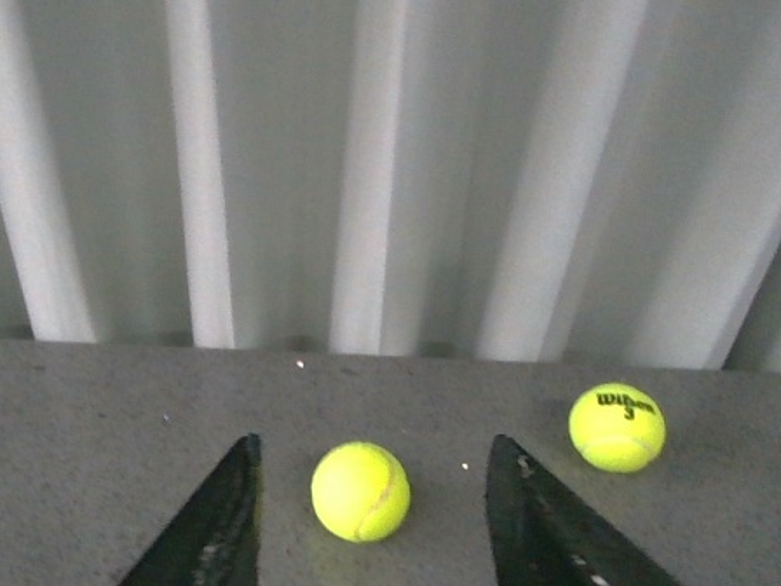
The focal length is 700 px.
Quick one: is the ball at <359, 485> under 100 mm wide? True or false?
True

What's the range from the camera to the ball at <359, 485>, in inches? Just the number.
18.0

